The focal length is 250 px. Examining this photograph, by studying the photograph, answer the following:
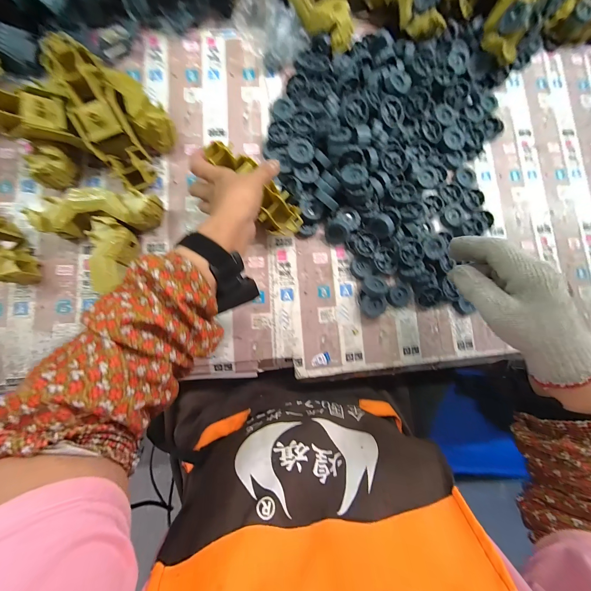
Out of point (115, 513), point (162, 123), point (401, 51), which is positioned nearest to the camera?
point (115, 513)

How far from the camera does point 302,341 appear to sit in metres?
0.390

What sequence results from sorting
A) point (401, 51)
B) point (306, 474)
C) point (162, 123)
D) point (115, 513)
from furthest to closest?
point (401, 51), point (162, 123), point (306, 474), point (115, 513)

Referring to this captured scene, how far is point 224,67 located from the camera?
42.8 centimetres

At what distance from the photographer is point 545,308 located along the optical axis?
0.792 ft

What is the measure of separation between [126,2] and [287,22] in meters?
0.243

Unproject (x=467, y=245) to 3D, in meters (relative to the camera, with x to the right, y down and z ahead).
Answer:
(0.206, -0.060, 0.300)

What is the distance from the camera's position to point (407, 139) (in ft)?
1.366

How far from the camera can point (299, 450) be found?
0.264 meters

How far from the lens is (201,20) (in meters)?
0.434

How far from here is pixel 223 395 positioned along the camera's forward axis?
41.7 cm

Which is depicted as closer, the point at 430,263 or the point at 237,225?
the point at 237,225

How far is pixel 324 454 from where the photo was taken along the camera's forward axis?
281 mm

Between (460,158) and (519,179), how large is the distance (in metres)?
0.123

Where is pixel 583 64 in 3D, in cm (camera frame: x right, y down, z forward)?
(57.2, -45.9, 49.8)

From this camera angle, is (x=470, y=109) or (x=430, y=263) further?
(x=470, y=109)

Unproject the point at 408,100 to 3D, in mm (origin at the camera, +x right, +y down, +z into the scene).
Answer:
(183, -317, 407)

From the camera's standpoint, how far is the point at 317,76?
0.411 m

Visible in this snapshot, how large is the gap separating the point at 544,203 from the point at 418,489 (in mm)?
531

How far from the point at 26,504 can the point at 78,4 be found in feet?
2.159

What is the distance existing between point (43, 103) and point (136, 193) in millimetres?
149

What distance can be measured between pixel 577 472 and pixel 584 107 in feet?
2.146
